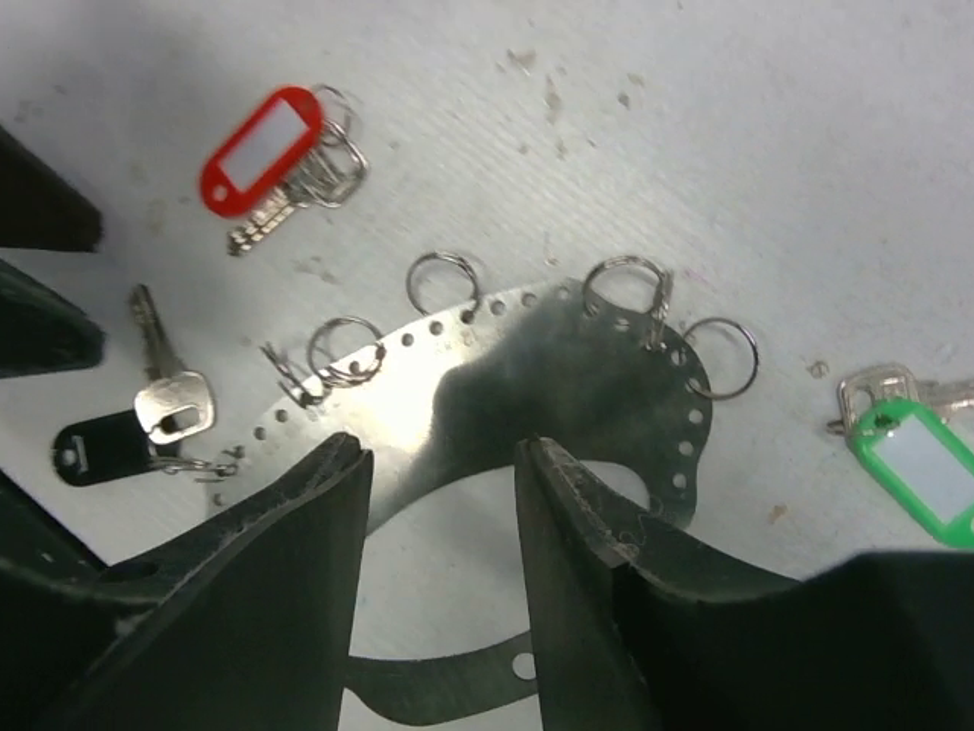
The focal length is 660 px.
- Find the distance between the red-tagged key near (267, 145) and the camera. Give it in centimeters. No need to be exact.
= 21
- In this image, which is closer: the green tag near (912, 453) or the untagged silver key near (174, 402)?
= green tag
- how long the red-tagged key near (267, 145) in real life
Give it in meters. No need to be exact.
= 0.05
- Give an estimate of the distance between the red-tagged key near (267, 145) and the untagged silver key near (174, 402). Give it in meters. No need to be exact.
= 0.09
